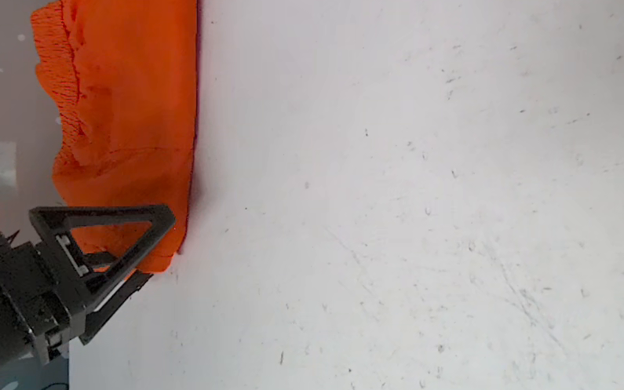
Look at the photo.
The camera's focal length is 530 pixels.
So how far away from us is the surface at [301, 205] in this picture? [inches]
around 13.7 inches

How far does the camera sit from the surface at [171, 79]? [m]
around 0.468 metres

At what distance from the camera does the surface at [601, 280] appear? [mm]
around 183 millimetres

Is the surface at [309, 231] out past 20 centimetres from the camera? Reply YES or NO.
YES

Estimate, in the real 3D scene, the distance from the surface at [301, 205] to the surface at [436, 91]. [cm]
around 12.4 centimetres

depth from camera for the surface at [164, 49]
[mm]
around 474 millimetres

